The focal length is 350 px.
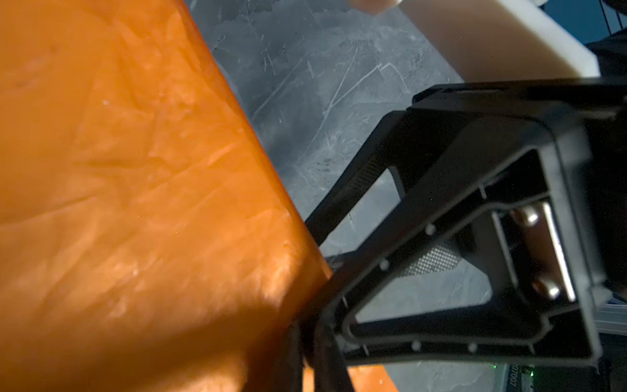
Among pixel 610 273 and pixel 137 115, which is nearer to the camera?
pixel 137 115

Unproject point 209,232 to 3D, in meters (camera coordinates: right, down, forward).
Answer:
(-0.025, 0.008, 0.086)

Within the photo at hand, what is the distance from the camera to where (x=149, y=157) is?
0.243ft

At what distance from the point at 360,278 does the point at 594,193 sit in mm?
66

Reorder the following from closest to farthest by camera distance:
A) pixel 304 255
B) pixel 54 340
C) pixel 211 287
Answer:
pixel 54 340 → pixel 211 287 → pixel 304 255

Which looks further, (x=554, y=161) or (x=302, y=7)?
(x=302, y=7)

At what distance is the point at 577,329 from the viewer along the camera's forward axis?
0.11 m

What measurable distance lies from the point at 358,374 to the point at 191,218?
0.241ft

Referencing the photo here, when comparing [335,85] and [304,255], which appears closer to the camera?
[304,255]

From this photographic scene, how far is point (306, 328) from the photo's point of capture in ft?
0.34

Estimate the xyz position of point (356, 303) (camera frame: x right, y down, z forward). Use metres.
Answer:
(0.012, 0.028, 0.106)

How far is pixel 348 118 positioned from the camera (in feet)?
0.83

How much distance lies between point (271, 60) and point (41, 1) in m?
0.16

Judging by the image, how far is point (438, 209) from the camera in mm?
97

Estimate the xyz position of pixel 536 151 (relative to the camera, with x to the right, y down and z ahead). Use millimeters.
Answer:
(56, -11, 88)

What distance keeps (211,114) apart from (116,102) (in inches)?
0.89

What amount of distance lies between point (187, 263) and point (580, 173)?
102mm

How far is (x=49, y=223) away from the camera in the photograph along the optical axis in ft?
0.20

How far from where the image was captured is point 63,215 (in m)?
0.06

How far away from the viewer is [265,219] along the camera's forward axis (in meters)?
0.10

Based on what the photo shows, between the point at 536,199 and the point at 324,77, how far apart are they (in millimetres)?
174

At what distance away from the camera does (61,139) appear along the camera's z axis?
0.06 metres

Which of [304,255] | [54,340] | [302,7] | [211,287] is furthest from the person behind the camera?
[302,7]
